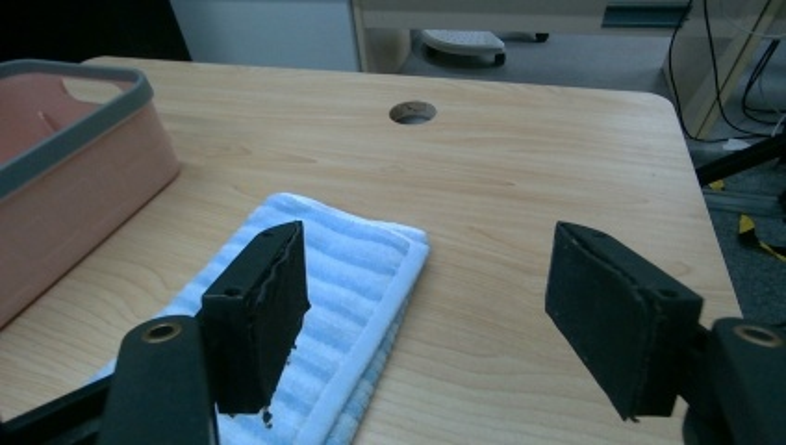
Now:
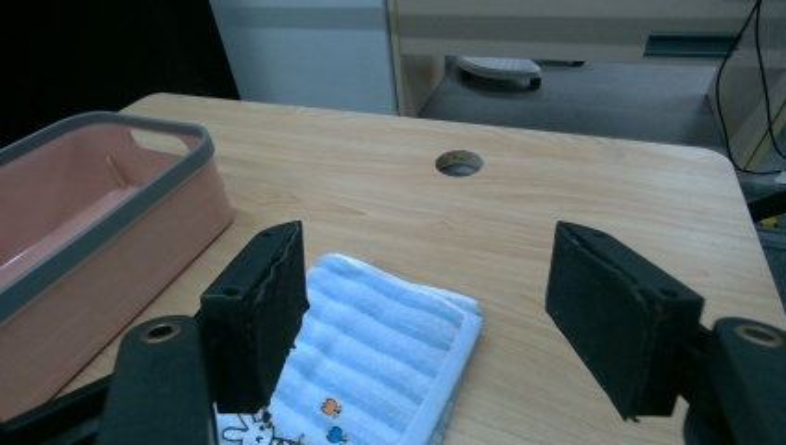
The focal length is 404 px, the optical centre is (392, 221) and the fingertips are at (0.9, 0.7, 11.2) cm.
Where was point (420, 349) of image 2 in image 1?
[366, 277]
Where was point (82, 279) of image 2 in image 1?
[2, 219]
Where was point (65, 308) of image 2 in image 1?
out of view
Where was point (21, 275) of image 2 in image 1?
out of view
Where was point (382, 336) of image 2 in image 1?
[329, 267]
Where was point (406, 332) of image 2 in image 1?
[353, 262]
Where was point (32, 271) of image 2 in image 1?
out of view
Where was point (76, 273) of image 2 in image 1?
out of view
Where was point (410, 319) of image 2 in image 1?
[357, 250]
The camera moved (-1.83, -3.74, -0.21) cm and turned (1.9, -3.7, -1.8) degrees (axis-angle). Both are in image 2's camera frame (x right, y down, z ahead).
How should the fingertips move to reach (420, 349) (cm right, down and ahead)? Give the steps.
Same point in image 1: (366, 277)
Lens distortion: small
Corrected for the turn = (366, 277) rotated by (-1.9, 3.7, 1.8) degrees = (390, 290)
Parallax in y = 290 − 349 = -59 px
Pixels from centre = 290 − 221 = 69 px
Depth = (focal length × move down − pixels from centre × move ahead) ÷ parallax = (404 × (-3.74) − 69 × (-0.21)) ÷ (-59) = (-1510.96 − (-14.49)) ÷ (-59) = -1496.47 ÷ (-59) = 25.4 cm
Right of the camera = (x − centre x) × depth ÷ focal length = (420 − 392) × 25.4 ÷ 404 = 1.8 cm
Down from the camera = (y − centre y) × depth ÷ focal length = (349 − 221) × 25.4 ÷ 404 = 8.0 cm
Offset = (right, down, depth) − fingertips = (1.8, 8.0, 25.4) − (0.9, 0.7, 11.2) = (0.9, 7.3, 14.2) cm
Between the fingers? no
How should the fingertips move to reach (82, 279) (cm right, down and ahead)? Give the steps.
Same point in image 1: (2, 219)
Lens distortion: small
Corrected for the turn = (2, 219) rotated by (-1.9, 3.7, 1.8) degrees = (50, 221)
Parallax in y = 221 − 279 = -58 px
Pixels from centre = 221 − 221 = 0 px
Depth = (focal length × move down − pixels from centre × move ahead) ÷ parallax = (404 × (-3.74) − 0 × (-0.21)) ÷ (-58) = (-1510.96 − 0) ÷ (-58) = -1510.96 ÷ (-58) = 26.1 cm
Right of the camera ≈ -20.2 cm
Down from the camera ≈ 3.7 cm
Offset = (right, down, depth) − fingertips = (-20.2, 3.7, 26.1) − (0.9, 0.7, 11.2) = (-21.1, 3.0, 14.9) cm
Between the fingers? no
